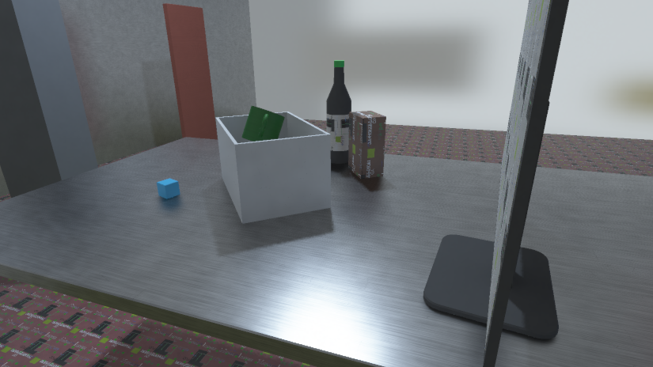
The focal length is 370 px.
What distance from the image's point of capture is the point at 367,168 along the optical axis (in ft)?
3.284

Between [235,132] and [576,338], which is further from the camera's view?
[235,132]

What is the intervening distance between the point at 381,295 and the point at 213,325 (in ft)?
0.789

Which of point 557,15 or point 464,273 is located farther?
point 464,273

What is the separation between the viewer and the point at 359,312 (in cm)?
51.1

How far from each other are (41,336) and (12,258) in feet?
3.926

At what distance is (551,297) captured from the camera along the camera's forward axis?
52.4 cm

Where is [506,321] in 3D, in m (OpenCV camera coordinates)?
(0.232, 0.179, 0.480)

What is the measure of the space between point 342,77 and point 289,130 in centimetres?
22.4

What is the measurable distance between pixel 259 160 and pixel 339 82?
453mm

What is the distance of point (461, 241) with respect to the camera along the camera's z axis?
67.0 cm

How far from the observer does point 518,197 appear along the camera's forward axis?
24.5cm

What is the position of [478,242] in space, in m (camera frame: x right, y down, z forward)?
(0.274, 0.106, 0.667)

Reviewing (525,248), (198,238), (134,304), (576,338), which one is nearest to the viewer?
(576,338)

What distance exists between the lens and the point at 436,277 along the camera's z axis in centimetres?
57.0

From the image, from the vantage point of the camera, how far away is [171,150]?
1287mm

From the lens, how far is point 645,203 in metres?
0.844

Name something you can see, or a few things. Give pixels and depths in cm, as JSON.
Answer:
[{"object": "block", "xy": [168, 188], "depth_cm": 87.9}, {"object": "bottle", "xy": [339, 115], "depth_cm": 108.0}, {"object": "monitor", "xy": [472, 256], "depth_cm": 62.4}, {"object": "box", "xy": [366, 143], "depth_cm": 97.4}]
